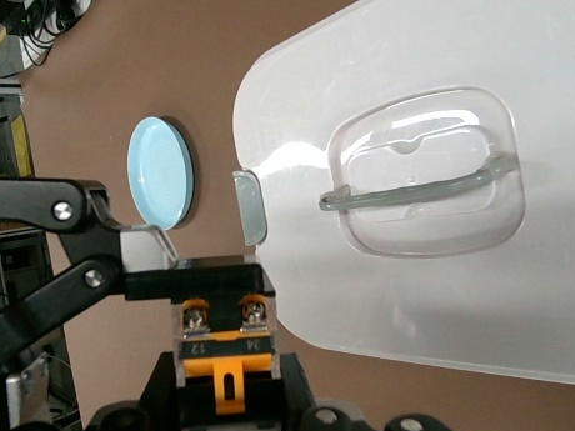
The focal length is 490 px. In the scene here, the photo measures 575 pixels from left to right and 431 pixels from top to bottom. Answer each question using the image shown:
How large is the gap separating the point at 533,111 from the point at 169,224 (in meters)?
0.628

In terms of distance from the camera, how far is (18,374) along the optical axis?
0.133m

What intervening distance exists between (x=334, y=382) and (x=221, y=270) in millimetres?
486

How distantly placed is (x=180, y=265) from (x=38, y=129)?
49.15 inches

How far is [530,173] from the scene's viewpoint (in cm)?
25.4

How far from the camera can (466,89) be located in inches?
10.70

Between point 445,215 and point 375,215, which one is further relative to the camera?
point 375,215

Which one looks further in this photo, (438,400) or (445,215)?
(438,400)

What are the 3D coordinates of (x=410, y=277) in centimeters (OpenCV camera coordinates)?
(7.9, 4.0, 31.6)

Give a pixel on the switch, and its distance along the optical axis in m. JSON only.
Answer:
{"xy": [225, 337], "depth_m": 0.128}

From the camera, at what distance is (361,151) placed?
1.075 feet

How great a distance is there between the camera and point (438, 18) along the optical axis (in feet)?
0.900

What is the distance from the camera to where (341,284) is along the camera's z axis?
356mm

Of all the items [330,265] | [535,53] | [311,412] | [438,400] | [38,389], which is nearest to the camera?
[311,412]

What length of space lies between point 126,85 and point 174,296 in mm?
793

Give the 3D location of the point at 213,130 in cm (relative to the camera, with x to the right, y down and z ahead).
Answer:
(-10.6, -12.1, 68.3)

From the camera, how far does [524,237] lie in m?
0.262

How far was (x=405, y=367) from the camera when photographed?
1.674 feet
